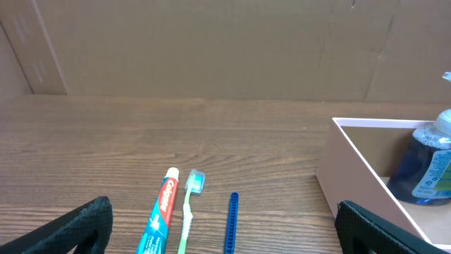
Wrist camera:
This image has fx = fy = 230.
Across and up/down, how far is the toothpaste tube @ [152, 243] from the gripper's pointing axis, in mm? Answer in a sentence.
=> It's 78 millimeters to the left and 147 millimeters down in the gripper's frame.
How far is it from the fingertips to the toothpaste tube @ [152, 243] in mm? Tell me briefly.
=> 190 millimeters.
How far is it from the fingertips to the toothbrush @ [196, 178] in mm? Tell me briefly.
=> 246 millimeters.
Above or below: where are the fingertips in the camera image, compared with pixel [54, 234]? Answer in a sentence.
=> The fingertips appear above pixel [54, 234] in the camera image.
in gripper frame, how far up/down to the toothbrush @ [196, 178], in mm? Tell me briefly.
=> Shift 142 millimeters down.
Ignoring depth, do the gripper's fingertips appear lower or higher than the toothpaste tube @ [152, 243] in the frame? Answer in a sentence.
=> In the frame, the gripper's fingertips appear higher than the toothpaste tube @ [152, 243].
